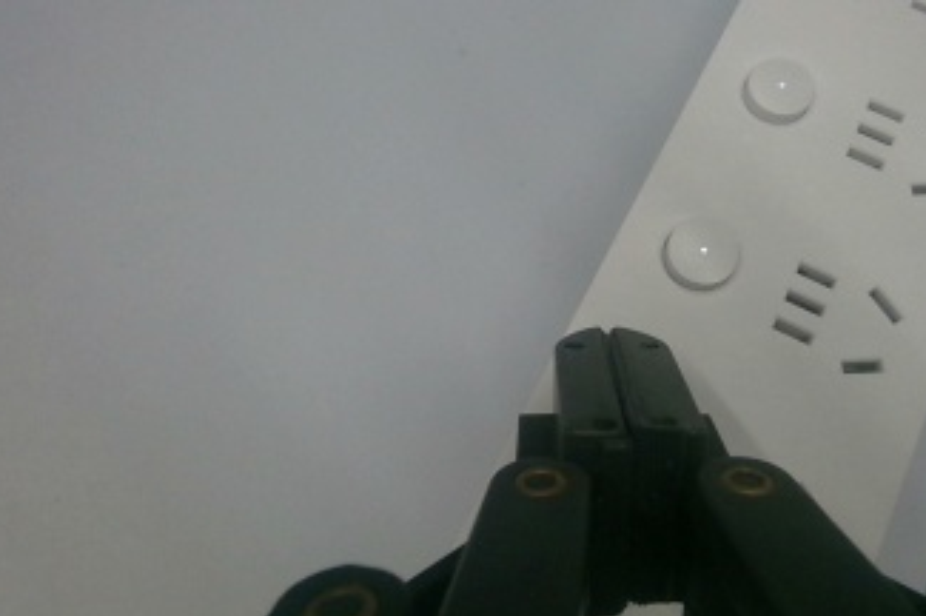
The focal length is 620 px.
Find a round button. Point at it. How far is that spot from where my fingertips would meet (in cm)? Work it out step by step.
Where the fingertips would meet: pixel (589, 389), depth ≈ 11.2 cm
Round button: pixel (702, 255), depth ≈ 11.9 cm
Ahead = object depth - fingertip depth = 11.9 - 11.2 = 0.7 cm
Right of the fingertips ≈ 2.2 cm
Down from the fingertips ≈ -2.5 cm
Total distance = sqrt(ahead^2 + right^2 + down^2) = sqrt(0.7^2 + 2.2^2 + (-2.5)^2) = 3.4 cm
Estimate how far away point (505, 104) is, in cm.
16.6
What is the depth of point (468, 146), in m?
0.16
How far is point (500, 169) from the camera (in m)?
0.16
